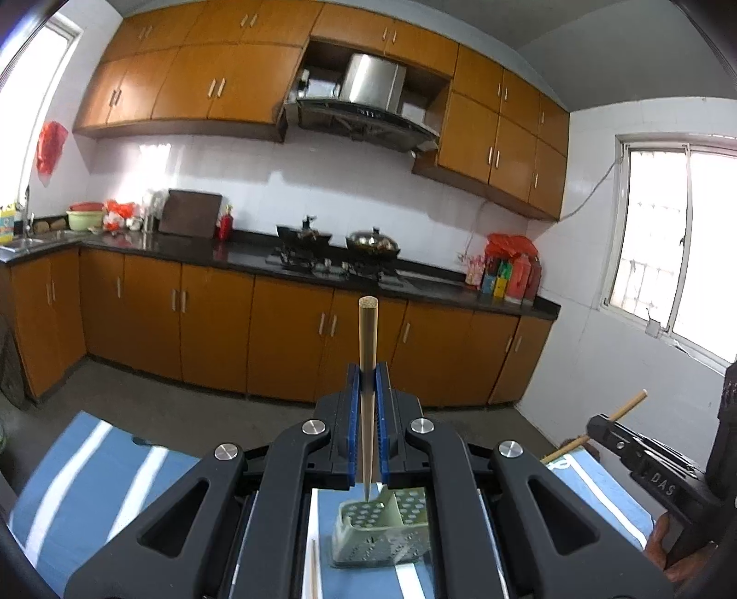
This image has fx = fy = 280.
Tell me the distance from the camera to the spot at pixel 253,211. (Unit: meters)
1.65

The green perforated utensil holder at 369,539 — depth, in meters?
0.22

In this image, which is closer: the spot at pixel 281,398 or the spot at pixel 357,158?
spot at pixel 281,398

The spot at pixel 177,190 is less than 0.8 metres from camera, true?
no

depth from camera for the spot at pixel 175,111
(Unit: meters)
1.04

